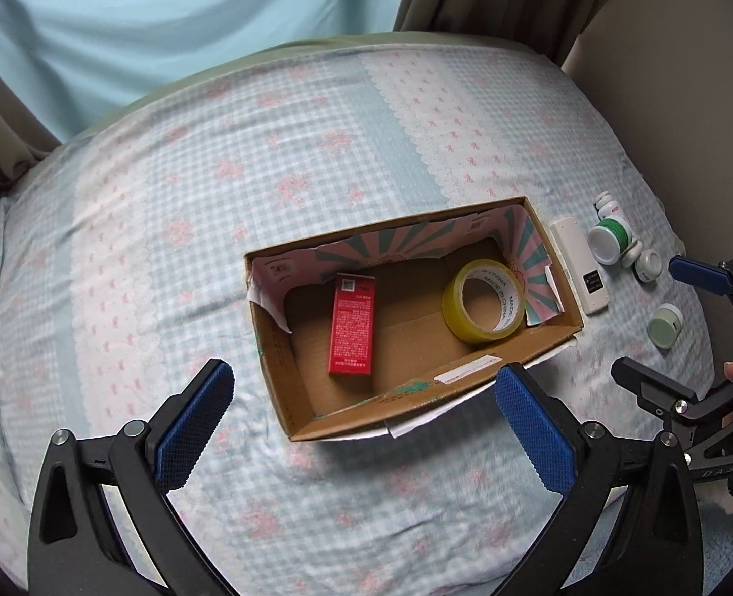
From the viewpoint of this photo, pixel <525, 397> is 90 millimeters away.
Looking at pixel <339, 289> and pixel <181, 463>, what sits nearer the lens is pixel <181, 463>.
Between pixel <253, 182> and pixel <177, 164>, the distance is 140 millimeters.
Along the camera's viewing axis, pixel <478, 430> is 311 millimeters out.
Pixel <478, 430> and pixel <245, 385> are 261 millimeters apart.
